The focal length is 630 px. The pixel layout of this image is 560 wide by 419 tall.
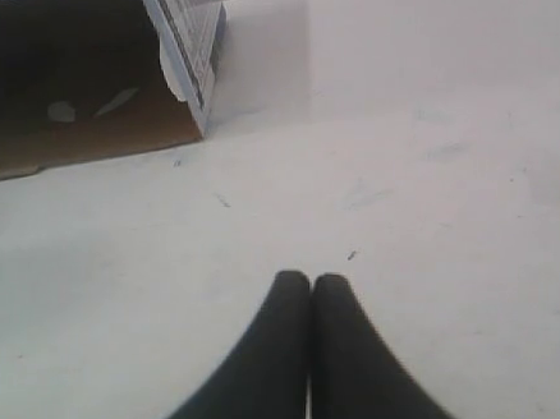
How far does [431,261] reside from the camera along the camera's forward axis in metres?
0.341

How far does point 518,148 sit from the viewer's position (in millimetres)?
396

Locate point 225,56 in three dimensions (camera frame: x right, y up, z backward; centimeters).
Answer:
(-5.2, 14.7, -59.9)

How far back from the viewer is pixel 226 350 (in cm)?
32.9

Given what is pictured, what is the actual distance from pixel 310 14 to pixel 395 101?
21.0 centimetres

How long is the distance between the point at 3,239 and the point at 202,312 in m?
0.178

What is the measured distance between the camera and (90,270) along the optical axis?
40.2 cm

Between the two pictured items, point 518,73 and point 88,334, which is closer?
point 88,334

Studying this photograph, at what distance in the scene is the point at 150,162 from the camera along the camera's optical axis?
0.480m

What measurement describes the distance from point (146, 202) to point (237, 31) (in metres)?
0.270

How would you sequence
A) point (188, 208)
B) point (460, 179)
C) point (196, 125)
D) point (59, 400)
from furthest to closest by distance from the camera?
point (196, 125) > point (188, 208) > point (460, 179) > point (59, 400)

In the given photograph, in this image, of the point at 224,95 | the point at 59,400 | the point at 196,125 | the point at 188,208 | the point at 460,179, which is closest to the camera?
the point at 59,400

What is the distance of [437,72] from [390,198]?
15.6 cm

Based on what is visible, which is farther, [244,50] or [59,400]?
[244,50]

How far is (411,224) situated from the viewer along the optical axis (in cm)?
36.7

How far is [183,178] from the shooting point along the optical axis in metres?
0.456

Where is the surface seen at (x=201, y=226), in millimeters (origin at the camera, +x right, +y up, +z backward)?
(-50, -11, -409)

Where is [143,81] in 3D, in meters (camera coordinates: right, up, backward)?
(-0.127, 0.120, -0.588)

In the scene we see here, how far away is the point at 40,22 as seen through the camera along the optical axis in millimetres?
649

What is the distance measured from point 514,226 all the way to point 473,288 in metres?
0.050

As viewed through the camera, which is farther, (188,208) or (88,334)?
(188,208)

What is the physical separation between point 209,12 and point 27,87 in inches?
7.78

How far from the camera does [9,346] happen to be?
368 mm
